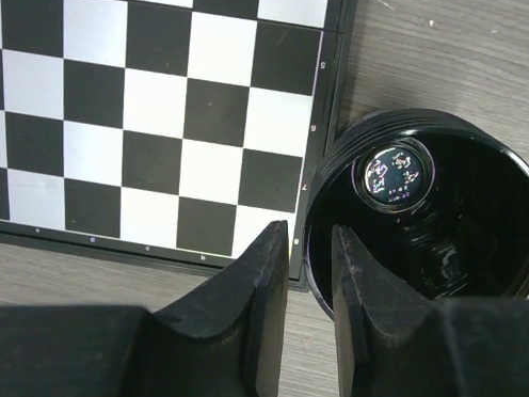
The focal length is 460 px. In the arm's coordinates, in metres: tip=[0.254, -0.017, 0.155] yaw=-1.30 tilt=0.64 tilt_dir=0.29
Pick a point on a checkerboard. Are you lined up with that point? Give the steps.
Checkerboard: pixel (100, 50)
Spot straight below the gripper: (314, 158)
Gap right in the picture: about -0.119 m
Gap up in the picture: about 0.061 m
Picture right, in the arm's axes = (cos(yaw), sin(yaw)) = (cos(-1.30), sin(-1.30)) = (0.267, -0.964)
Picture up, in the arm's axes = (-sin(yaw), cos(yaw)) = (0.964, 0.267)
Move = gap right * picture right + gap up * picture up = -0.119 * (0.267, -0.964) + 0.061 * (0.964, 0.267) = (0.027, 0.131) m
Goal = tip + move = (0.254, -0.017) + (0.027, 0.131) = (0.281, 0.114) m
Distance to move = sqrt(0.027^2 + 0.131^2) = 0.134 m
Lined up (within 0.02 m)? 0.134 >= 0.02, so no
